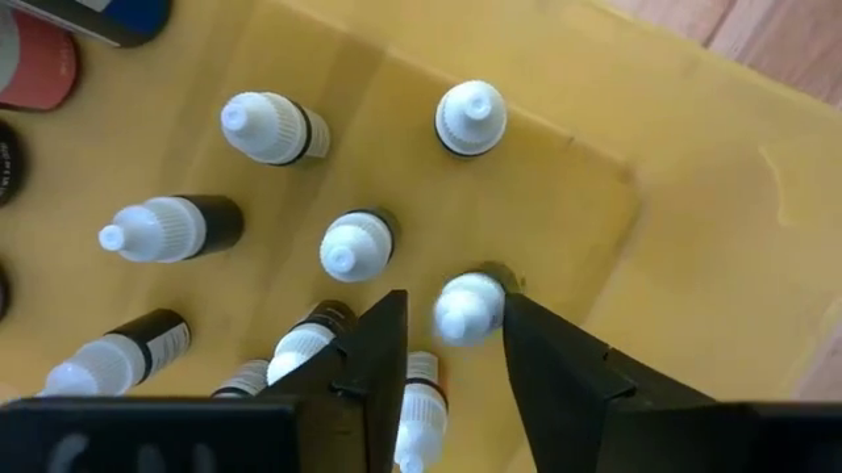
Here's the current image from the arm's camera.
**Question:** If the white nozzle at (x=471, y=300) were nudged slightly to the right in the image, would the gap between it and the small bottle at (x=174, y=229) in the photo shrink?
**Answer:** No

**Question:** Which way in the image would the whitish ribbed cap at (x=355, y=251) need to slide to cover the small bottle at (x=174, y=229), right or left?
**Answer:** Left

